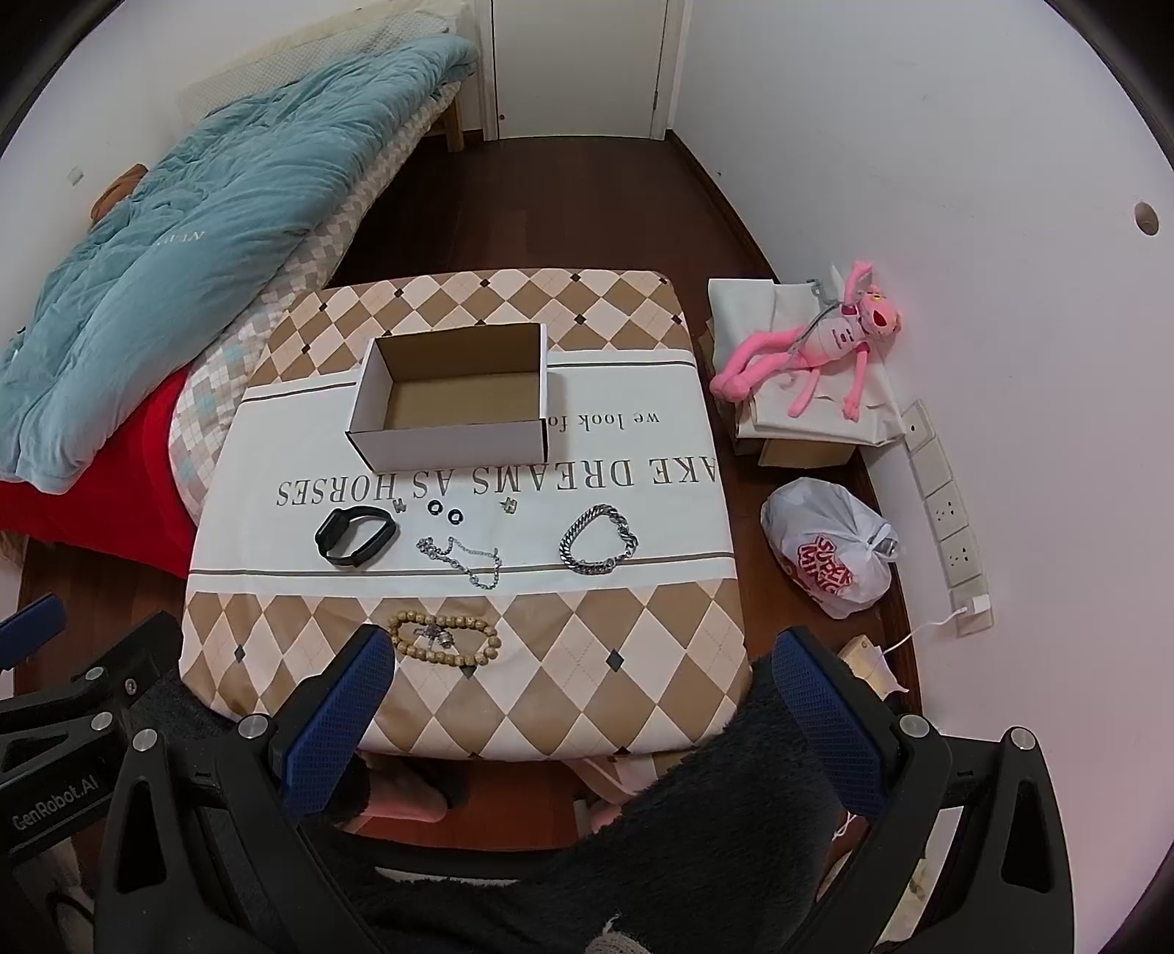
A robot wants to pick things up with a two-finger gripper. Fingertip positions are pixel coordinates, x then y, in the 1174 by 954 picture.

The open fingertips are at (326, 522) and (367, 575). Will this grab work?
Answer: Yes

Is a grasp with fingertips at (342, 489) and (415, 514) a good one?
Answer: No

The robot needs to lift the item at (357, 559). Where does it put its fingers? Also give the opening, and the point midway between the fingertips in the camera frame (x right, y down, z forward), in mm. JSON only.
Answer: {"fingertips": [[345, 578], [393, 510]], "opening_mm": 79, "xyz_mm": [-197, 41, 384]}

